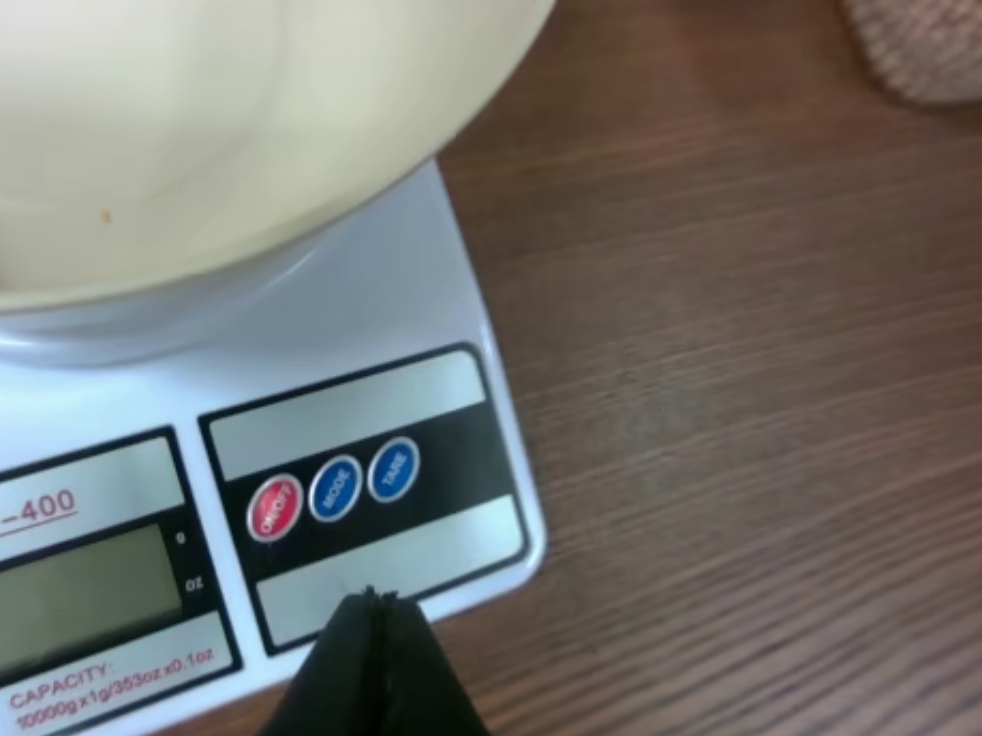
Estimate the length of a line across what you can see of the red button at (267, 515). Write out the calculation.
Physical span ≈ 1.5 cm
Endpoints: (250, 533), (299, 484)
Span in pixels = √((299 - 250)² + (533 - 484)²) = 69 px
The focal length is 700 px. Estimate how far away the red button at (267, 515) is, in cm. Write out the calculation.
Distance from the camera = focal length × physical span / span in pixels = 700 × 1.5 / 69 = 15.2 cm
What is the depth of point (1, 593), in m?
0.138
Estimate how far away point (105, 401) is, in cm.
14.5
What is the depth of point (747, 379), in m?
0.212
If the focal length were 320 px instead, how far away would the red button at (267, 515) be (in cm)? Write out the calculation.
Distance from the camera = focal length × physical span / span in pixels = 320 × 1.5 / 69 = 7.0 cm
